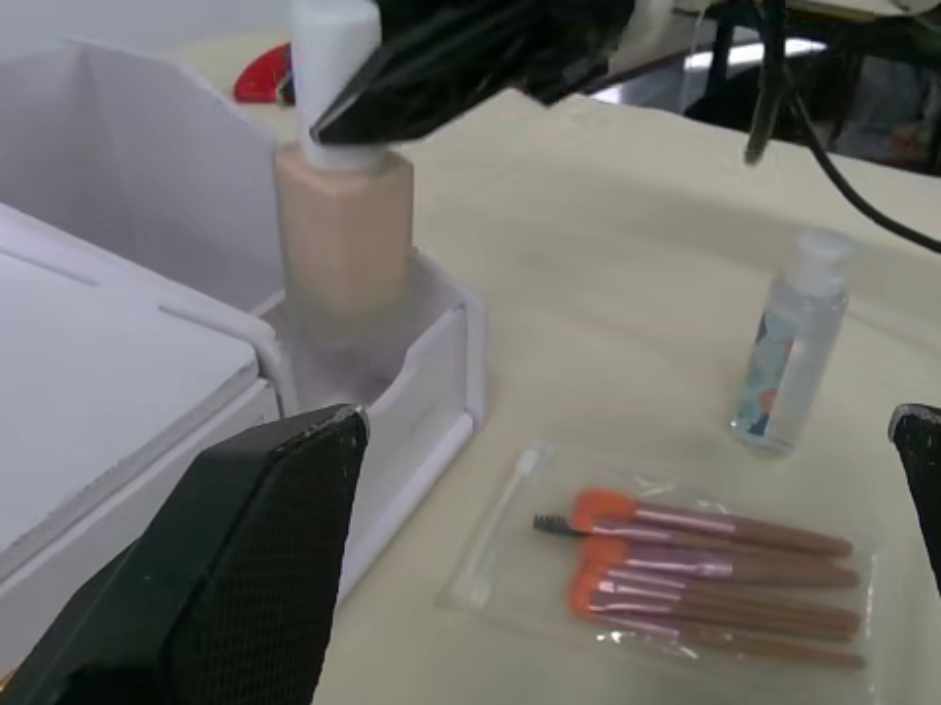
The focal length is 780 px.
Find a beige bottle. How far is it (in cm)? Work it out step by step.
Location: (347, 195)
Edge pixels: (276, 168), (410, 168)
Apparent span = 410 − 276 = 134 px
Physical span ≈ 4.3 cm
Depth = focal length × physical span / apparent span = 780 × 4.3 / 134 = 25.0 cm
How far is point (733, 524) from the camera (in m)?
0.312
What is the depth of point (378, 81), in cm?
21.9
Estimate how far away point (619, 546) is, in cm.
30.1
